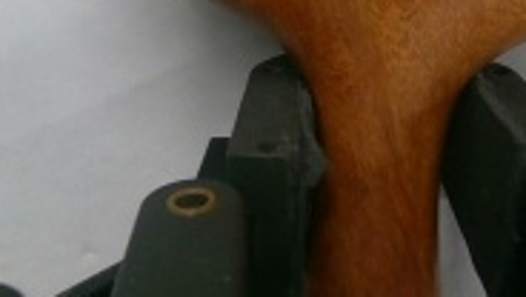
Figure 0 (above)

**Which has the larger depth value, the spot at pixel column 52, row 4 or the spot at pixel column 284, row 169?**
spot at pixel column 52, row 4

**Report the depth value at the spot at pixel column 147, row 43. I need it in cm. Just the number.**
12.2

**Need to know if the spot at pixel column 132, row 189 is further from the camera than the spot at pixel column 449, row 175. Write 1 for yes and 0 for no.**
1

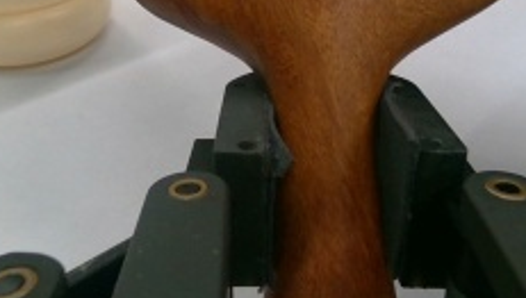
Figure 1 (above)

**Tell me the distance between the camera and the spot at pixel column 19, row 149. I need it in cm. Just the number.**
22.6

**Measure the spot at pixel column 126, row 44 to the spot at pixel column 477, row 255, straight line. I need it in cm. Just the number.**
26.9

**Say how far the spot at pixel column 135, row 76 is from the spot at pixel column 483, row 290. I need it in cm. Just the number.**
23.8

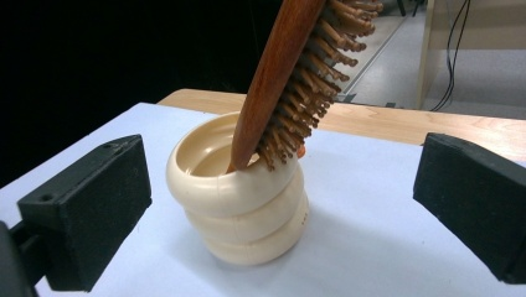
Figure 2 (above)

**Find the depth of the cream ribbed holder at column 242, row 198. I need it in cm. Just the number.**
17.6

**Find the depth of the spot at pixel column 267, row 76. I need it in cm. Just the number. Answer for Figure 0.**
9.2

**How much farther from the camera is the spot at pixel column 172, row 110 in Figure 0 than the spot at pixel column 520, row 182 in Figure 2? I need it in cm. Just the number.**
5.8

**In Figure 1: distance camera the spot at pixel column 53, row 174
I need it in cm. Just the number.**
21.6

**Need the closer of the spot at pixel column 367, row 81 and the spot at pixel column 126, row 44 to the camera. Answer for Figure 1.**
spot at pixel column 367, row 81

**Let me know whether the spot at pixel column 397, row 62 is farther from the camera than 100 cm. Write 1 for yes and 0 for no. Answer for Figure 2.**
1

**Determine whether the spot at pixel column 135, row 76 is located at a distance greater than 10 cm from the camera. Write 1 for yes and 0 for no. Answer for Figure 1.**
1

